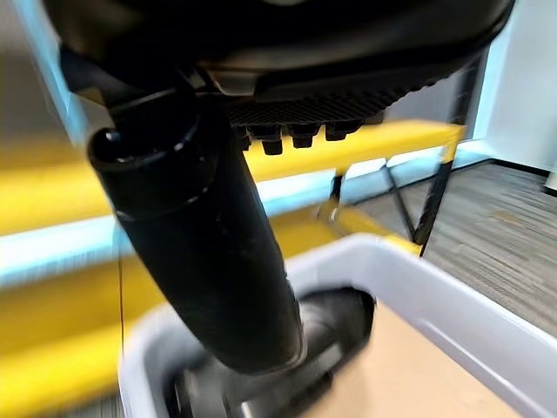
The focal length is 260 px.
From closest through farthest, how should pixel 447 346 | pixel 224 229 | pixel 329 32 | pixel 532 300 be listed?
pixel 329 32, pixel 224 229, pixel 447 346, pixel 532 300

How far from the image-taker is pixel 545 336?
0.880 feet

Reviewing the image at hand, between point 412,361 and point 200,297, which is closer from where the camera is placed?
point 200,297

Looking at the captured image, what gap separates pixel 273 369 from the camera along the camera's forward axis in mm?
101

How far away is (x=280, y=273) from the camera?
0.082m

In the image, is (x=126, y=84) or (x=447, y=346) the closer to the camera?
(x=126, y=84)

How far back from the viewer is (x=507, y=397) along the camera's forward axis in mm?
278

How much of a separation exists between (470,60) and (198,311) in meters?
0.082

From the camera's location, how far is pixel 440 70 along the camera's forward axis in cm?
4.7

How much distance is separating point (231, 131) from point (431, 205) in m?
0.761

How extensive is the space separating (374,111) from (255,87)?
34mm

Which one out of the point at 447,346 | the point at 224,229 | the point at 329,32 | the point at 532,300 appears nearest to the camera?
the point at 329,32

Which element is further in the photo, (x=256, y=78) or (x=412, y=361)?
(x=412, y=361)

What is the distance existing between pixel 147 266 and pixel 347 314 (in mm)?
341

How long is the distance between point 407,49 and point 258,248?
0.052m

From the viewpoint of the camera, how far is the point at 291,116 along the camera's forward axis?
7.1cm

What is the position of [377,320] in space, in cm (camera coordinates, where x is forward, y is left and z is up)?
(38.5, -14.6, -15.1)

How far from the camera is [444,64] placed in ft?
0.150

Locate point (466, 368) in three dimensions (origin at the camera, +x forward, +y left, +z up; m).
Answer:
(0.314, -0.227, -0.181)

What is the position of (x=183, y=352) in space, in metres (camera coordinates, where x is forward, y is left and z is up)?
(0.314, 0.112, -0.160)

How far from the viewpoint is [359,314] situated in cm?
36.4

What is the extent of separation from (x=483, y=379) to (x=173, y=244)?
1.293 feet

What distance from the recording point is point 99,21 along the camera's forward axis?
40mm
